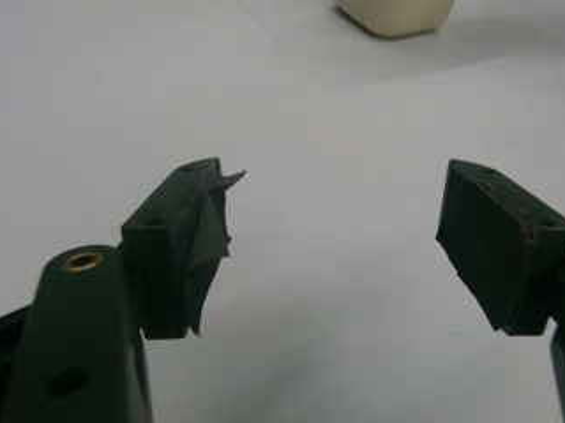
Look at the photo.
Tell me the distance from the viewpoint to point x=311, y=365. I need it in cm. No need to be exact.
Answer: 13 centimetres
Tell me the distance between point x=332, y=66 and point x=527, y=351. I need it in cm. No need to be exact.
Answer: 21 centimetres
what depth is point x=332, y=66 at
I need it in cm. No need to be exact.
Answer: 26 centimetres
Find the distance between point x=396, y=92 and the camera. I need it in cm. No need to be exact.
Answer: 25 centimetres
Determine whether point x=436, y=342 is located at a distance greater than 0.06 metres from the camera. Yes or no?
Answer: yes
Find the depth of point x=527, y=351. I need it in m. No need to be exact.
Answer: 0.14 metres
